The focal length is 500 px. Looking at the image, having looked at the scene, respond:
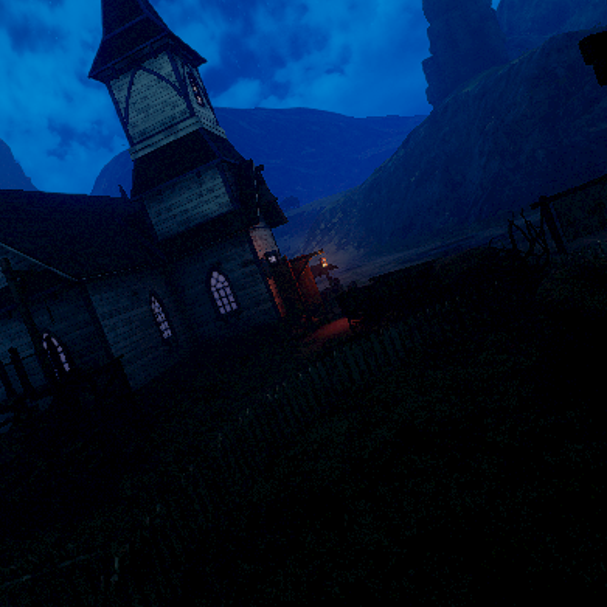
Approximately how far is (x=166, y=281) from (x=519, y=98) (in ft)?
132

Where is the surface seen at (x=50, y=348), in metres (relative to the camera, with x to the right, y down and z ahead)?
(-6.74, 1.19, 12.75)

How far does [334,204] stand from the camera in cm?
7419

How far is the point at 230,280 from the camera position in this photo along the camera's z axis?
20.6 metres

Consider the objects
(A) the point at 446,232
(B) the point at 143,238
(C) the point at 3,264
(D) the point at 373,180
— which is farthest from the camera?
(D) the point at 373,180

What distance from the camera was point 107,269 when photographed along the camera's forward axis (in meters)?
16.1

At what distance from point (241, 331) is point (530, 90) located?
39.3 metres

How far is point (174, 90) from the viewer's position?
66.0 ft

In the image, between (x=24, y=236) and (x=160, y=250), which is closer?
(x=24, y=236)

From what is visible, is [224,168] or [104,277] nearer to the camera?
[104,277]

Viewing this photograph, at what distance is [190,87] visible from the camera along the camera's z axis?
68.8 feet

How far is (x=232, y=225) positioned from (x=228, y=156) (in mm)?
3540

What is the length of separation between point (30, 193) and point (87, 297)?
9.49m

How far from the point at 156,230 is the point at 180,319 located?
3964mm

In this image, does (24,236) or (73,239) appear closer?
(24,236)

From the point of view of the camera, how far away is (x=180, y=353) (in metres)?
19.9

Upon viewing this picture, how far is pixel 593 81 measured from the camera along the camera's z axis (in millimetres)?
38665

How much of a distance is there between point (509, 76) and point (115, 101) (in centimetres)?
4369

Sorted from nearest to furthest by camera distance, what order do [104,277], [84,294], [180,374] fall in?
[84,294] < [104,277] < [180,374]

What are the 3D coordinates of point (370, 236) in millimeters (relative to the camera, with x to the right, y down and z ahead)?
(7645, -7953, 59148)

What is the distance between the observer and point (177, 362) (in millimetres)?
19179

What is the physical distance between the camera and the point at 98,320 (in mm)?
15411

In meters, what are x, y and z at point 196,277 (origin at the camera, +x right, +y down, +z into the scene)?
(-4.64, -1.14, 20.88)
